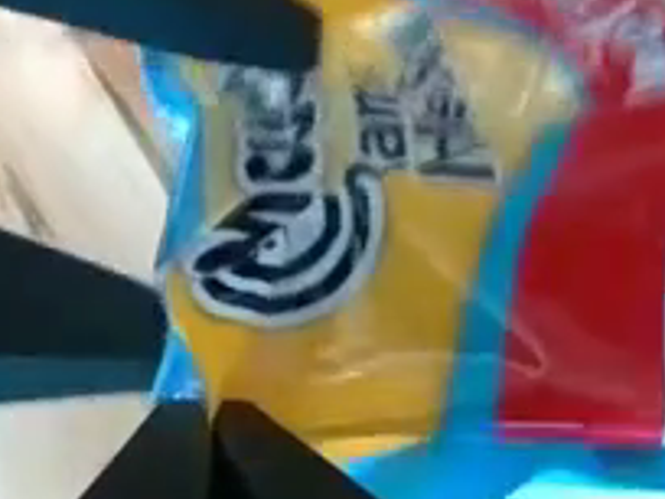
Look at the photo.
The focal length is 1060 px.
Q: Report the depth value at the surface at (288, 14). I need it in centimetres. Digits only.
A: 12.6
Q: Tell me the distance from the viewpoint to the surface at (99, 207). I need it in centimetres. Digits only.
A: 26.8
Q: Camera distance of the surface at (125, 86), in centimetres? Digits only.
A: 28.4
Q: Along the viewing direction, how far away is the surface at (643, 291), in centimetres? Digits only.
A: 11.9
Q: What is the depth value of the surface at (151, 223), in centimetres? Digits only.
A: 25.5
Q: how far away is the surface at (559, 187) from the camera in this shot
I need it in centimetres. Digits only.
A: 12.8
Q: please estimate depth for the surface at (389, 412)
I need it in centimetres. Digits only.
A: 11.0
